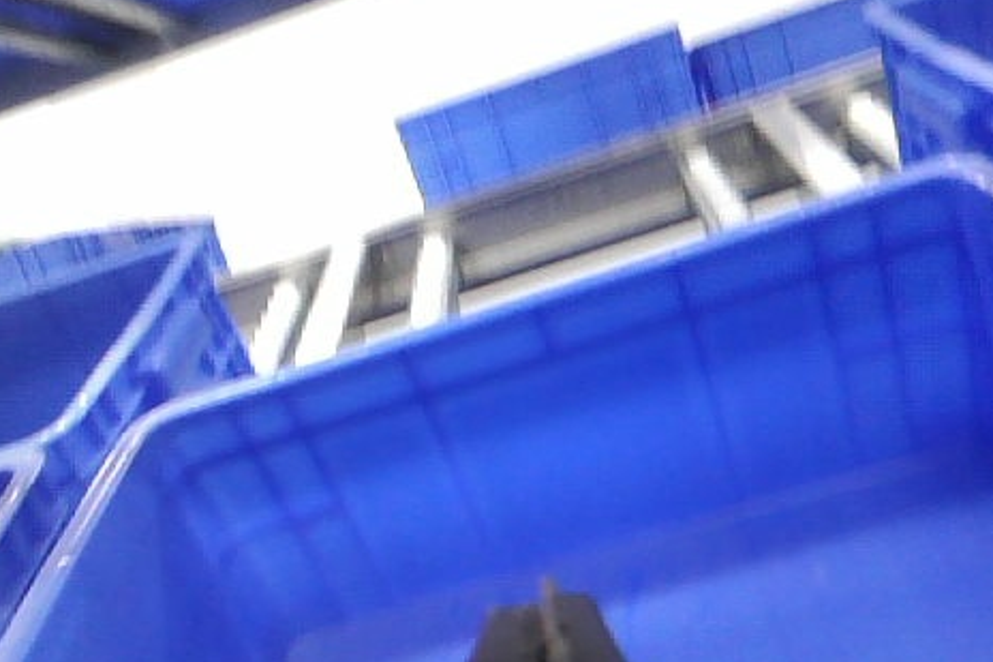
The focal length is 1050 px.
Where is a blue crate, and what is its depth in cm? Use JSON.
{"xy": [469, 146], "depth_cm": 152.6}
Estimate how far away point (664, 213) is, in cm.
113.7
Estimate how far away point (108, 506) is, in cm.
47.1
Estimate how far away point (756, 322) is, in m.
0.52
